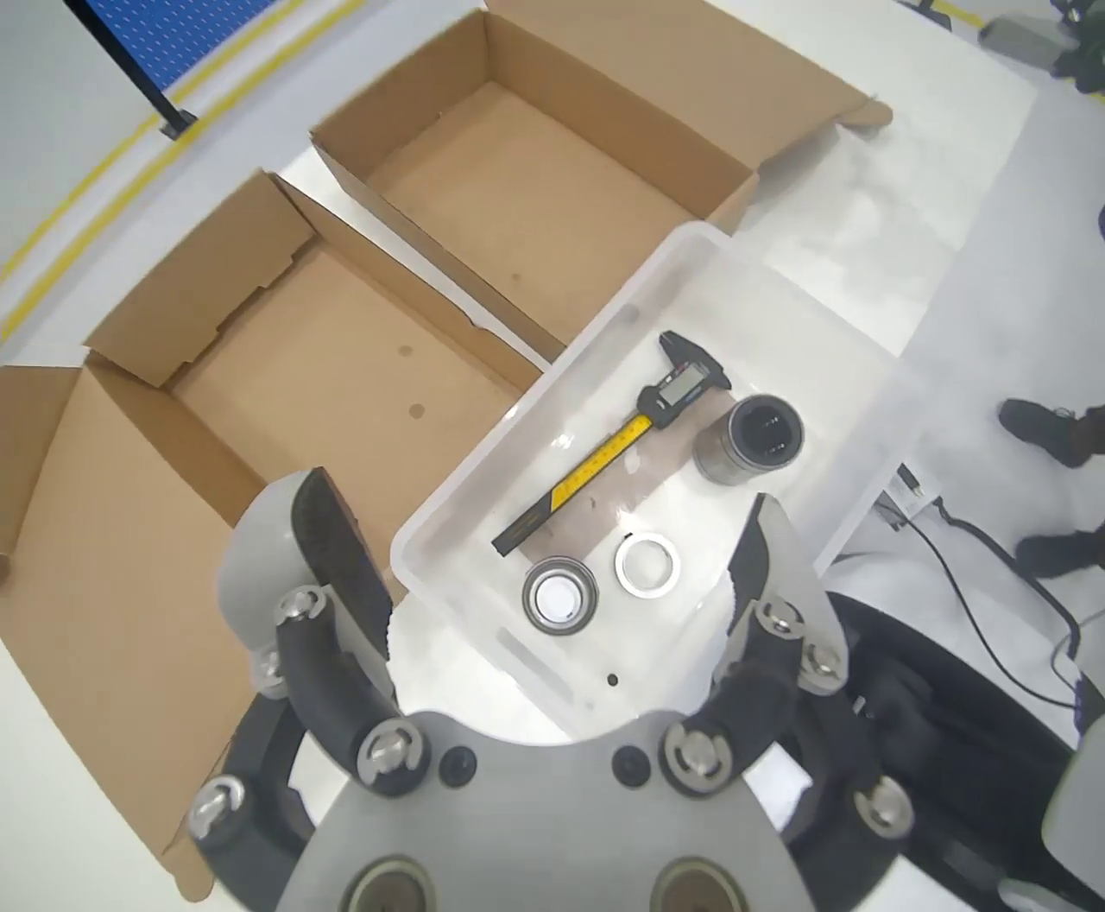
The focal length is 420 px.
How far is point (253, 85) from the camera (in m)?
1.499
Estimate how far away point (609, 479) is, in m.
0.332
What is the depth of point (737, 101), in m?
0.351
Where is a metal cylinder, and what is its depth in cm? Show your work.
Position in the image: (761, 435)
Edges: (734, 406), (761, 473)
Size in pixels = sqrt((761 - 734)^2 + (473 - 406)^2) = 72 px
Physical size: about 4.6 cm
Depth = focal length * physical size / size in pixels = 420 * 4.6 / 72 = 26.8 cm
